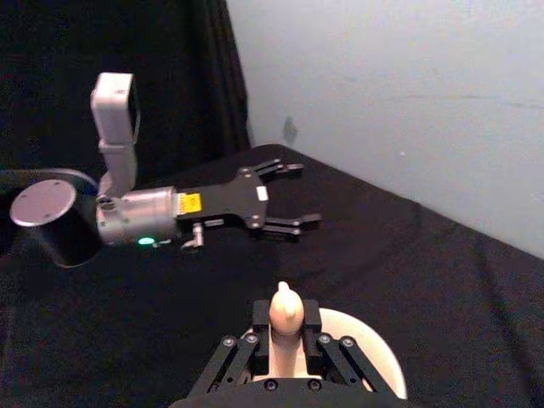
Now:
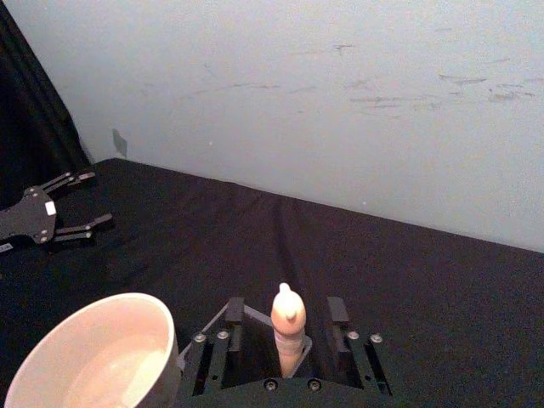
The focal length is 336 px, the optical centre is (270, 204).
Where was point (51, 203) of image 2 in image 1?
[263, 188]
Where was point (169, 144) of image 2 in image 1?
[348, 144]
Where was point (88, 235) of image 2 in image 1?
[297, 231]
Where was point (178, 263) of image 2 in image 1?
[356, 279]
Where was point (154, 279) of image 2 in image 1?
[330, 290]
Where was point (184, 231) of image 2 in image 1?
[360, 244]
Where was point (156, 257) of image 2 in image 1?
[331, 265]
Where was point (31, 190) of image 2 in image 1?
[244, 170]
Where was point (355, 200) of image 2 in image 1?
out of view
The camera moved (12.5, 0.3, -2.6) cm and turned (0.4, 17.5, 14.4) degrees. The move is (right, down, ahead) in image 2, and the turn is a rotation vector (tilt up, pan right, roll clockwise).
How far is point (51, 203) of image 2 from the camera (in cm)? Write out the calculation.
Same point in image 1: (263, 188)
Lens distortion: small
Without the rotation = (263, 188) rotated by (-0.4, -17.5, -14.4) degrees = (154, 205)
Parallax in x = 154 - 51 = 103 px
Pixels from centre = 154 - 270 = -116 px
Depth = (focal length * move right - pixels from centre * move ahead) / parallax = (336 * 12.5 - (-116) * (-2.6)) / 103 = (4200 - 301.6) / 103 = 3898.4 / 103 = 37.8 cm
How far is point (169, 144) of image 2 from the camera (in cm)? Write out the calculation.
Same point in image 1: (348, 144)
Lens distortion: small
Without the rotation = (348, 144) rotated by (-0.4, -17.5, -14.4) degrees = (228, 143)
Parallax in x = 228 - 169 = 59 px
Pixels from centre = 228 - 270 = -42 px
Depth = (focal length * move right - pixels from centre * move ahead) / parallax = (336 * 12.5 - (-42) * (-2.6)) / 59 = (4200 - 109.2) / 59 = 4090.8 / 59 = 69.3 cm
